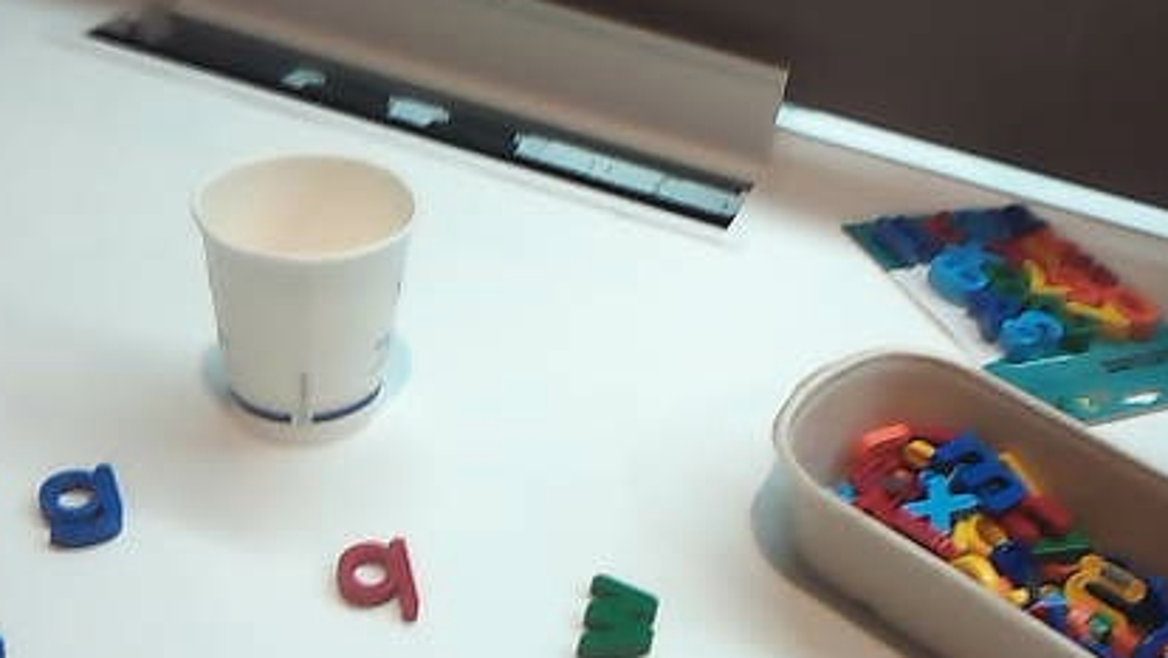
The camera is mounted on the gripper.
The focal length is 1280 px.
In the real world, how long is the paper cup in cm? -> 9.9 centimetres
